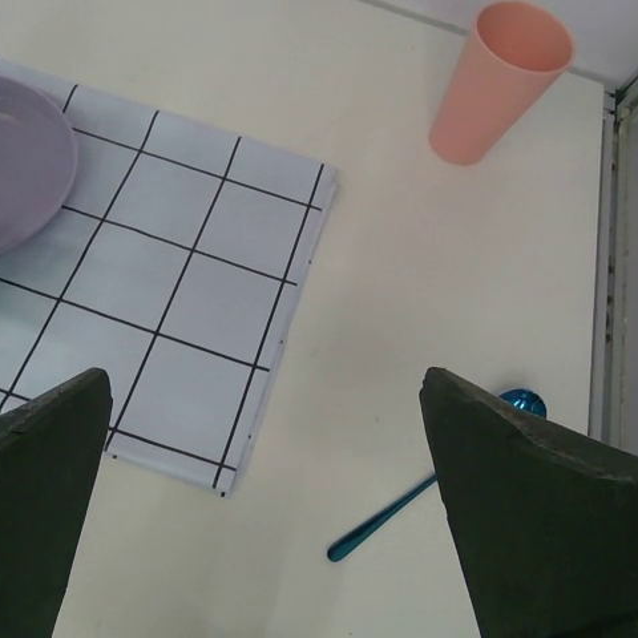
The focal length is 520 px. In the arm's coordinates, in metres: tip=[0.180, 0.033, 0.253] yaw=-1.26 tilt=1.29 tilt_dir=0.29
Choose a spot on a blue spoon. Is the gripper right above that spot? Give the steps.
Blue spoon: pixel (339, 552)
Where the gripper would land: (234, 472)
Error right in the image ≈ 0.076 m
Error up in the image ≈ -0.054 m
Image right, in the arm's axes = (cos(yaw), sin(yaw)) = (cos(-1.26), sin(-1.26)) = (0.306, -0.952)
Image up, in the arm's axes = (-sin(yaw), cos(yaw)) = (0.952, 0.306)
Move = error right × image right + error up × image up = 0.076 × (0.306, -0.952) + (-0.054) × (0.952, 0.306) = (-0.028, -0.089) m
New position = tip + move = (0.180, 0.033) + (-0.028, -0.089) = (0.152, -0.056) m
Distance to move = √((-0.028)² + (-0.089)²) = 0.093 m
Lined up (within 0.02 m)? 0.093 ≥ 0.02, so no
